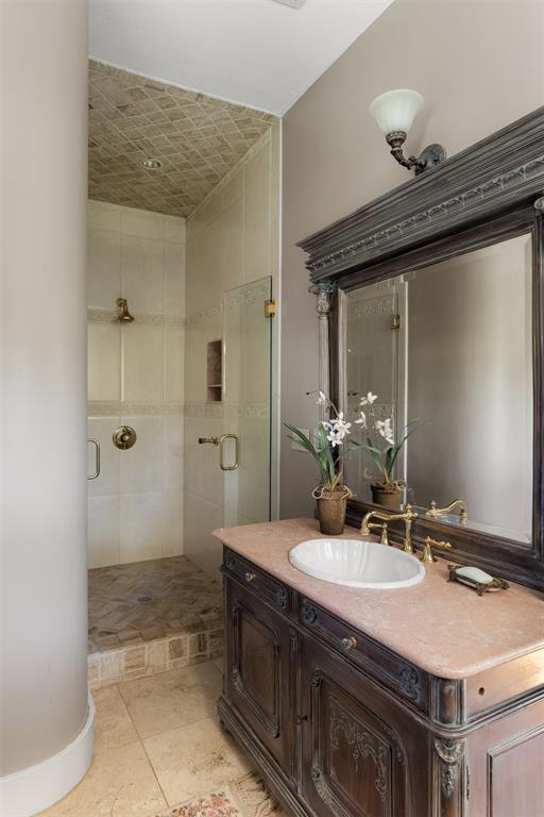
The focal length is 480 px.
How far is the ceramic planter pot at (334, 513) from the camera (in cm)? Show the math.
Edge pixels: (335, 487), (335, 536)
Physical size ≈ 17.7 cm
Size in pixels = 536 - 487 = 49 px
Depth = focal length * physical size / size in pixels = 480 * 17.7 / 49 = 173.4 cm
